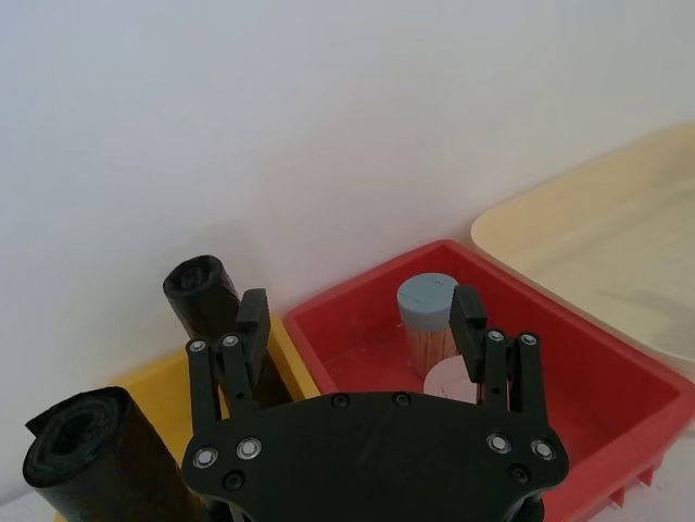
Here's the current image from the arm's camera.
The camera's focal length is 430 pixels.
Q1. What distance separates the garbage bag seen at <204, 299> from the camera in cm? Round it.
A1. 27 cm

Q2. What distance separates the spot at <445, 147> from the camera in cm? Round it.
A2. 40 cm

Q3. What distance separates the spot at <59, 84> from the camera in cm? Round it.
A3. 26 cm

